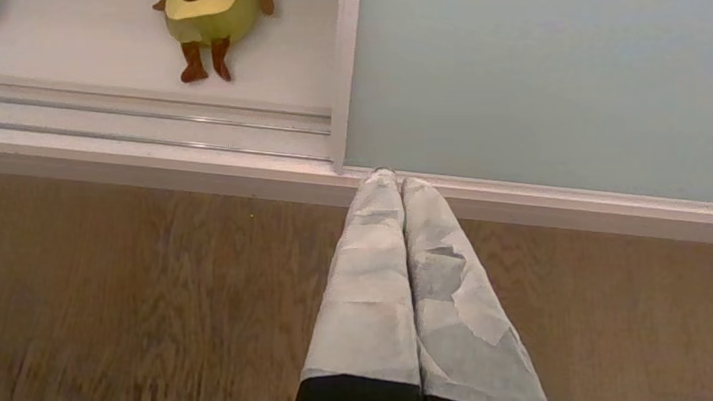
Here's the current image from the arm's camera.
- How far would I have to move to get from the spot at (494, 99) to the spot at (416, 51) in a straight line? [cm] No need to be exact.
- roughly 13 cm
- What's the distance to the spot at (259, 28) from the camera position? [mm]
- roughly 828 mm
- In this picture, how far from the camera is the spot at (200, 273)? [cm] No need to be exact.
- roughly 74 cm
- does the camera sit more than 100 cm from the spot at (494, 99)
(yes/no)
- no
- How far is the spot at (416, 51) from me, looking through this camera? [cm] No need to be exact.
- roughly 56 cm
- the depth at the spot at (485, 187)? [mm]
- roughly 777 mm
